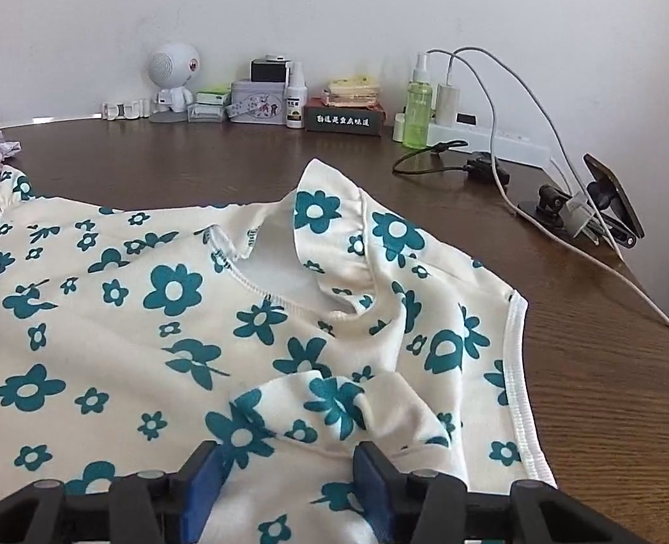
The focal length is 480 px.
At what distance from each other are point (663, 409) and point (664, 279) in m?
0.700

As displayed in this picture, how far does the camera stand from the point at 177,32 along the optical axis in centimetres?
68.7

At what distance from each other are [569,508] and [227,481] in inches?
3.96

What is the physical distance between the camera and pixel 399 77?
68.3 centimetres

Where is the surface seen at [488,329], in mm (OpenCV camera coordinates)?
(78, 27, 232)

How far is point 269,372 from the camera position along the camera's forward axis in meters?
0.200

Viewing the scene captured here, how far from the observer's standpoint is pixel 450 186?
1.554ft

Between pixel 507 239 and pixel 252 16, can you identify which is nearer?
pixel 507 239

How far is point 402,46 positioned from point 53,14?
0.616 metres

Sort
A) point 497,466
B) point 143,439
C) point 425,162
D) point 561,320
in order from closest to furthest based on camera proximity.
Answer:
point 143,439, point 497,466, point 561,320, point 425,162

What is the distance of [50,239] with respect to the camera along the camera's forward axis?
278mm

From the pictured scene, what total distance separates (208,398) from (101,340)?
6.6 cm

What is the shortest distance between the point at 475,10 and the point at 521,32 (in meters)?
0.075

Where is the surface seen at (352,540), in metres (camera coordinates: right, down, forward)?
(0.006, 0.074, 0.118)

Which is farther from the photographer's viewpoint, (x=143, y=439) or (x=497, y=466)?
(x=497, y=466)

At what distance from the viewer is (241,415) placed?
0.153 meters

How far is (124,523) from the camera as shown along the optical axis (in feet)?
0.219

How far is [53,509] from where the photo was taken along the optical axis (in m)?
0.066

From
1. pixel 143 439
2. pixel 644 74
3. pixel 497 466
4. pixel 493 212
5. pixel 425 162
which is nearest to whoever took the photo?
pixel 143 439

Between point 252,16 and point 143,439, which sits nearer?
point 143,439

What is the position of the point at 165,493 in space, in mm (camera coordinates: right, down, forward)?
(-36, 47, 91)

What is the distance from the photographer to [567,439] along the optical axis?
0.597 ft

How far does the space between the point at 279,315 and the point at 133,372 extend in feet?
0.252
